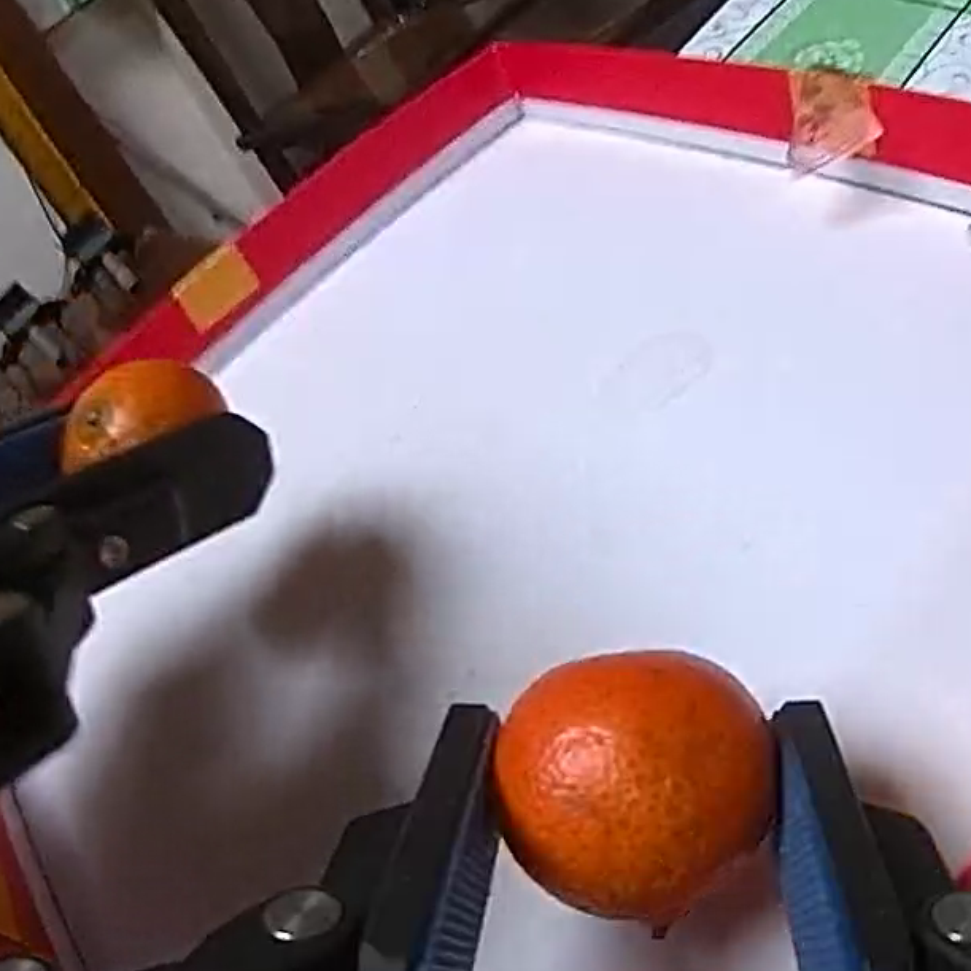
Verify: width of the brown fruit located at (634, 765) > 50 mm?
A: Yes B: No
-> B
